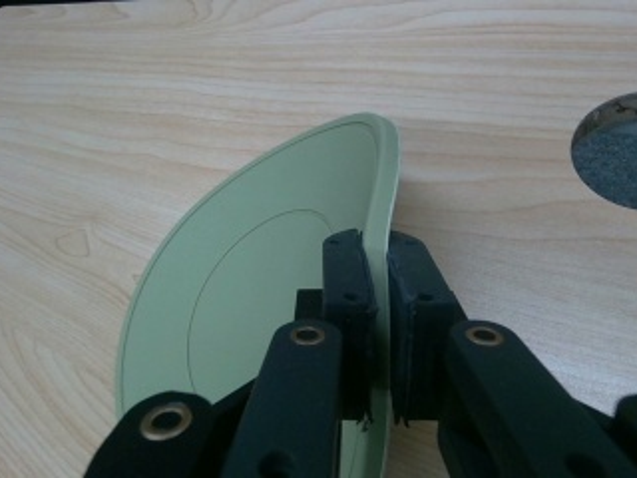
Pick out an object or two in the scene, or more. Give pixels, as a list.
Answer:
- pale green plate [249,299]

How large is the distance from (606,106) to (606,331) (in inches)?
3.47

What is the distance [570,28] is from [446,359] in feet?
0.577

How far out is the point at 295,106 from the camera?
22.0 cm

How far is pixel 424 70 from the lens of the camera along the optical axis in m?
0.199

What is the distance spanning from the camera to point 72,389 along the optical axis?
0.198m

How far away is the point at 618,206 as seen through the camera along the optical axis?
0.143 m

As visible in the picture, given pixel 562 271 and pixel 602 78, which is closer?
pixel 562 271

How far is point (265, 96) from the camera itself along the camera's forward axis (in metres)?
0.231

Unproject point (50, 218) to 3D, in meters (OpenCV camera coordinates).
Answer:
(-0.156, -0.012, 0.257)

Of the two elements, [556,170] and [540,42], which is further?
[540,42]

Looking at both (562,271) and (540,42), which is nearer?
(562,271)

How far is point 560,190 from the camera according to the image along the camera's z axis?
0.502 ft

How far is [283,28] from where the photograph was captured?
0.249 metres

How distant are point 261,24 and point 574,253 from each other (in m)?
0.214

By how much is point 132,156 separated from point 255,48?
0.311 feet

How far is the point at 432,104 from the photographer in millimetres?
189

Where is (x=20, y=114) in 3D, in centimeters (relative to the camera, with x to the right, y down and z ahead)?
(-21.7, -9.1, 32.1)
